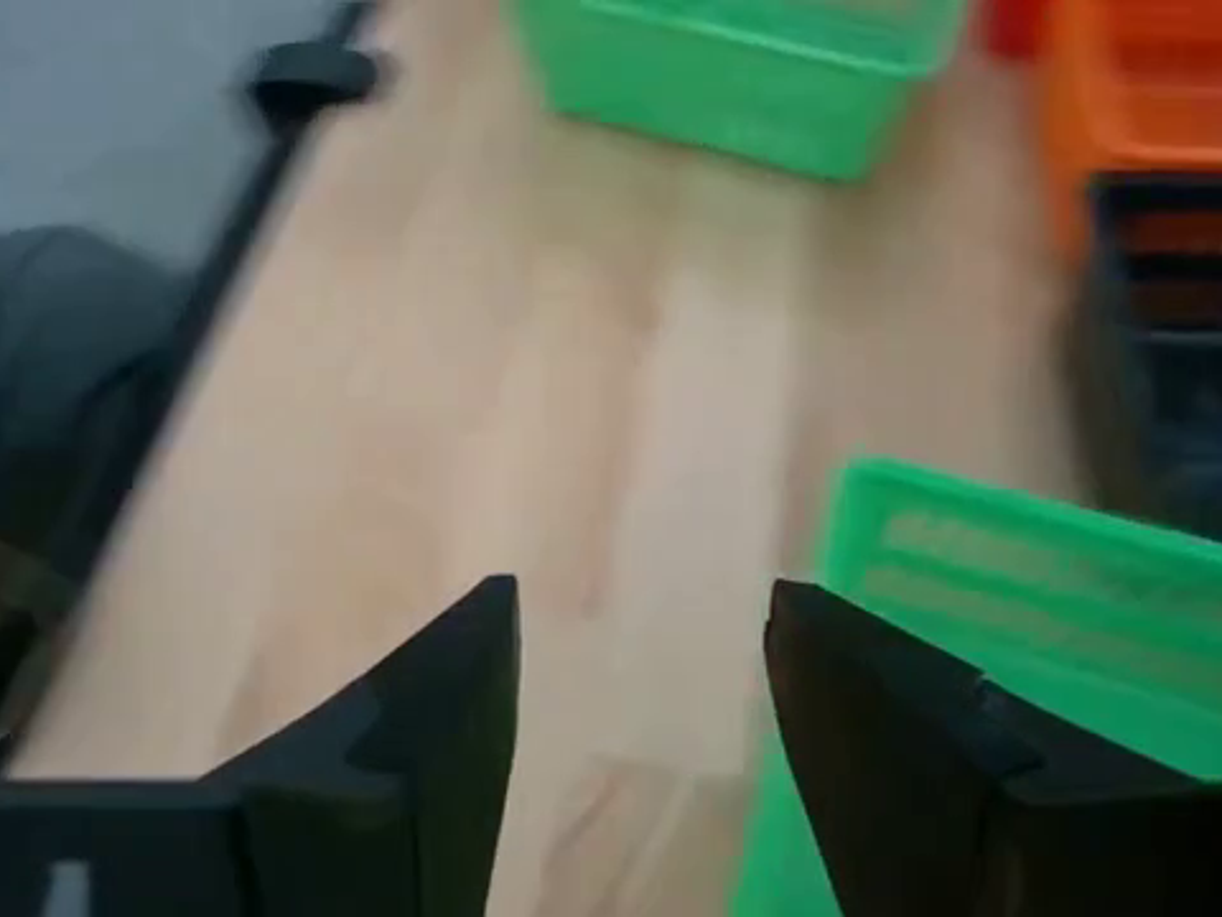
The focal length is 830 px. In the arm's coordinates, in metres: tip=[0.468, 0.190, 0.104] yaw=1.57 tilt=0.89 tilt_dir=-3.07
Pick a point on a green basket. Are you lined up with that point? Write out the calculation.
Green basket: pixel (770, 80)
Going straight down, the gripper lands at: (656, 760)
Offset right in the image: about 0.046 m
Offset up in the image: about 0.198 m
Image right, in the arm's axes = (cos(yaw), sin(yaw)) = (cos(1.57), sin(1.57)) = (0.001, 1.000)
Image up, in the arm's axes = (-sin(yaw), cos(yaw)) = (-1.000, 0.001)
Move = offset right * image right + offset up * image up = 0.046 * (0.001, 1.000) + 0.198 * (-1.000, 0.001) = (-0.198, 0.046) m
New position = tip + move = (0.468, 0.190) + (-0.198, 0.046) = (0.270, 0.236) m
Length of the move = sqrt((-0.198)^2 + 0.046^2) = 0.203 m
Lined up (within 0.02 m)? 0.203 >= 0.02, so no
